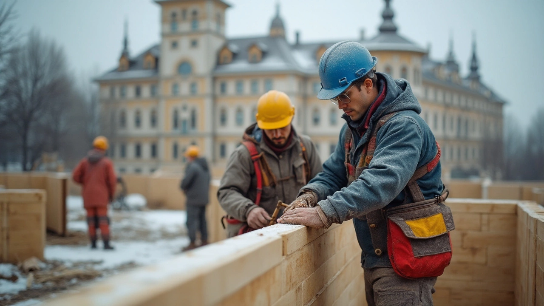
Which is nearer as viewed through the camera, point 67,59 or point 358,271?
point 358,271

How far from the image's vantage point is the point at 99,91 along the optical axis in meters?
68.6

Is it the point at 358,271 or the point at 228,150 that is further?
the point at 228,150

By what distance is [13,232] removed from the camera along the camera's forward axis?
897 centimetres

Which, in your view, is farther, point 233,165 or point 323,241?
point 233,165

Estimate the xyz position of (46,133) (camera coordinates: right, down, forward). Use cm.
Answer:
(-1690, -148, 4091)

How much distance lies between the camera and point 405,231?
316 cm

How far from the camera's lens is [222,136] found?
61312 millimetres

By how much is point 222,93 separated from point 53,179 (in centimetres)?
4818

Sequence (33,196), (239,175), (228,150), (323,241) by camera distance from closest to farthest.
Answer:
(323,241) < (239,175) < (33,196) < (228,150)

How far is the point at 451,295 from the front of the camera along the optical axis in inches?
229

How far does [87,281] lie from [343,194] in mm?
6311

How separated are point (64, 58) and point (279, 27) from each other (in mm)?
31952

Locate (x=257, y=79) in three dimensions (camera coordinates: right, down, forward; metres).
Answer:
(-1.61, -8.03, 59.69)

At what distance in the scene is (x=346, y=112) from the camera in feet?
11.5

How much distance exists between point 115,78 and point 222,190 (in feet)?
214

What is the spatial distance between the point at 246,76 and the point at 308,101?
7486 mm

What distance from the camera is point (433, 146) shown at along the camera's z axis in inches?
132

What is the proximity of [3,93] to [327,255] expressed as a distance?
14.3 m

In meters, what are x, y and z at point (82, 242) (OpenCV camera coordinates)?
(-4.27, 2.02, 12.26)

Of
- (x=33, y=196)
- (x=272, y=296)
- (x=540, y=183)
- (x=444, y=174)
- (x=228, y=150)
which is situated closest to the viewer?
(x=272, y=296)

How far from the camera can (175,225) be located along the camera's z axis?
1678 cm

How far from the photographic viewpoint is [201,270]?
1.98 m
